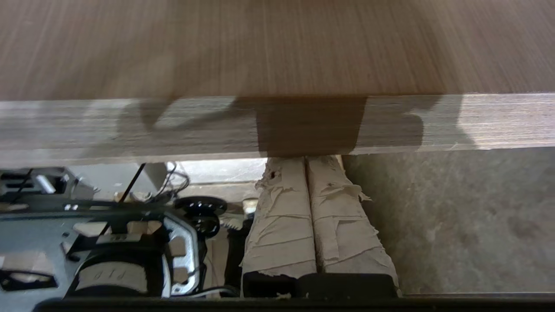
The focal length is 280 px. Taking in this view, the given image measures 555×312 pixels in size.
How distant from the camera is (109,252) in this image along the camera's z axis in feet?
1.00

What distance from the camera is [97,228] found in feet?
1.04

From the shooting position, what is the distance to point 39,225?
11.86 inches

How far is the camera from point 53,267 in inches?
12.60

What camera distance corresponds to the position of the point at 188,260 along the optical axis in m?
0.36

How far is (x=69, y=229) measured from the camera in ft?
1.02

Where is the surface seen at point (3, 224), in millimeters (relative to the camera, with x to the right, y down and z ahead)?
(-293, 73, 292)

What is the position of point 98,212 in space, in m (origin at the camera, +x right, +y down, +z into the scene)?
(-0.206, 0.065, 0.314)

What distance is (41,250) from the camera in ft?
1.02

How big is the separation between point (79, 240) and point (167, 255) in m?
0.10

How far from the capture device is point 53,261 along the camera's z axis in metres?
0.32

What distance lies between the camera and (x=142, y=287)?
0.940 ft

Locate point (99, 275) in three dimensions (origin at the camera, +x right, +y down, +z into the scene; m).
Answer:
(-0.182, 0.121, 0.277)
